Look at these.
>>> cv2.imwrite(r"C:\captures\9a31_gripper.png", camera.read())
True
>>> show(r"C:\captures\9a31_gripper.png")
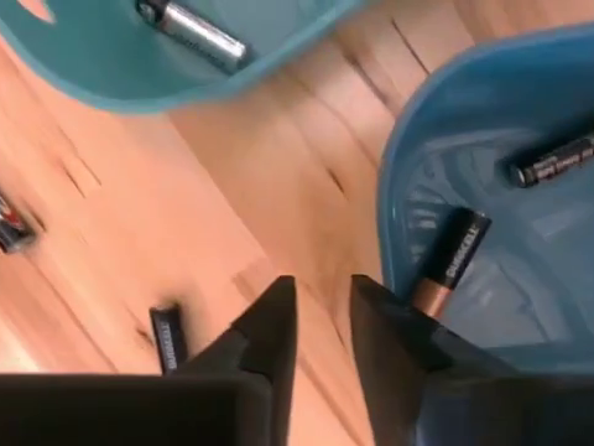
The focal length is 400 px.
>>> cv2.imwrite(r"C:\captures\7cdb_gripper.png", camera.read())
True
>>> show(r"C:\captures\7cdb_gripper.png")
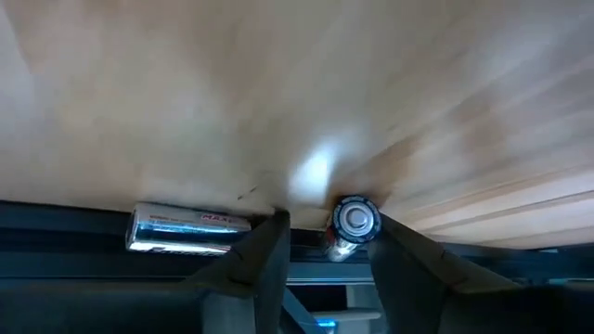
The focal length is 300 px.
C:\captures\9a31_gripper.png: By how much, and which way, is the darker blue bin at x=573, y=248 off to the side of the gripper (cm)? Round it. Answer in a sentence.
For the fingers to line up with the darker blue bin at x=573, y=248, the hand should shift 11 centimeters to the right.

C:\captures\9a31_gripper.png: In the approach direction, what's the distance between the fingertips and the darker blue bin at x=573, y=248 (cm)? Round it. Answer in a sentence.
Looking down the gripper's axis, the fingertips are behind the darker blue bin at x=573, y=248 by 6 centimeters.

